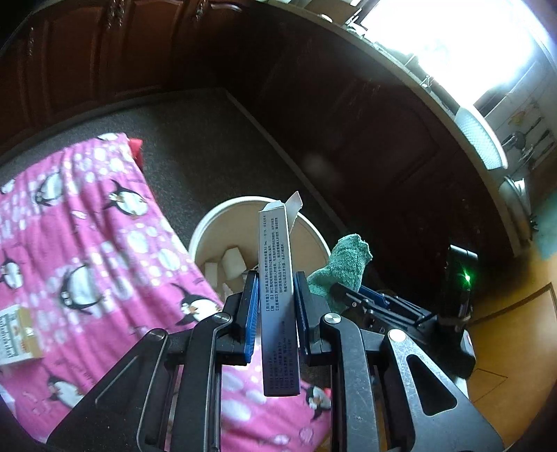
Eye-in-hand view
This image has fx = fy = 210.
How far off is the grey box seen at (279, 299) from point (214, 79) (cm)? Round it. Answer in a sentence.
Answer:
The 3D distance between point (214, 79) and the grey box seen at (279, 299) comes to 150cm.
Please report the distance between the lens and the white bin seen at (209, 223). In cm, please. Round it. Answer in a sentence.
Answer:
The white bin seen at (209, 223) sits 33cm from the camera.
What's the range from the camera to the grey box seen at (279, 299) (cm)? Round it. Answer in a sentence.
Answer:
In this image, the depth of the grey box seen at (279, 299) is roughly 10cm.
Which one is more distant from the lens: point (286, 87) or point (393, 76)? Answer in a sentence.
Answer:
Comparing how far point (286, 87) and point (393, 76) are from the camera, the farther is point (286, 87).
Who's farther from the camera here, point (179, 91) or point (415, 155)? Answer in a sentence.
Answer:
Out of point (179, 91) and point (415, 155), the one further from the camera is point (179, 91).
